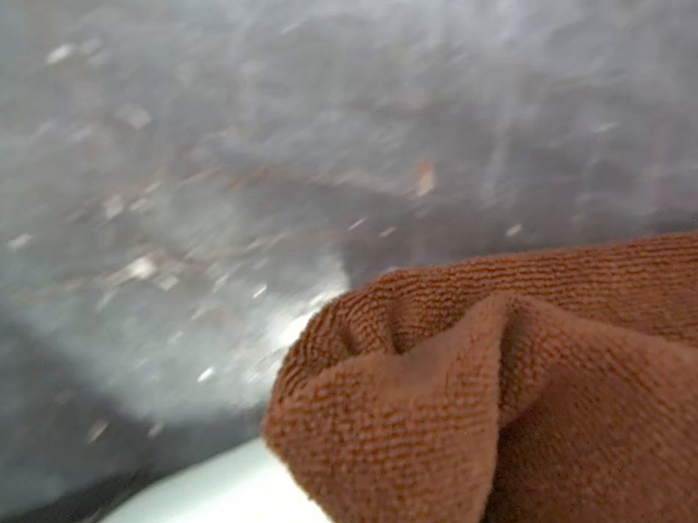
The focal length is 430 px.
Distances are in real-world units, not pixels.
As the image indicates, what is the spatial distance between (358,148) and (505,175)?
0.034 m

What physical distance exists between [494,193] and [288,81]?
0.052 metres

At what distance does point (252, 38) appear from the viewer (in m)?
0.098

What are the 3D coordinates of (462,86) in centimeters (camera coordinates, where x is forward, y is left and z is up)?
(9.0, -2.5, 3.5)

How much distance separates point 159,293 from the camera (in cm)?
12.2

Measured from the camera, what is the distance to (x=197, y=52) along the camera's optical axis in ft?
0.334

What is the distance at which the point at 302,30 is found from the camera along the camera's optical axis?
95mm

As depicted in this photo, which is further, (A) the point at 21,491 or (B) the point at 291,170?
(A) the point at 21,491

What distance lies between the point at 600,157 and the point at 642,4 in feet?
0.094

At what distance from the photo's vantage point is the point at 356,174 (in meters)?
0.101

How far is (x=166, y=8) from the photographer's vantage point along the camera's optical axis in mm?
101

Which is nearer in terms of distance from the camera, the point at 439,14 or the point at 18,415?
the point at 439,14

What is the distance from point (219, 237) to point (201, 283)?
13 mm

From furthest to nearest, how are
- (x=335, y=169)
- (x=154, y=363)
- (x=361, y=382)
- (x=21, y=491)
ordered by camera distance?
(x=21, y=491) → (x=154, y=363) → (x=335, y=169) → (x=361, y=382)

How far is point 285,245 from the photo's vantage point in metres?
0.110

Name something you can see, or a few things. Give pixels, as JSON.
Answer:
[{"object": "brown cloth", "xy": [643, 425]}]

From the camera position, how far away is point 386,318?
0.094 metres

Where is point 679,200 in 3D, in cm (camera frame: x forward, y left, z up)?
(8.5, -7.4, 1.3)
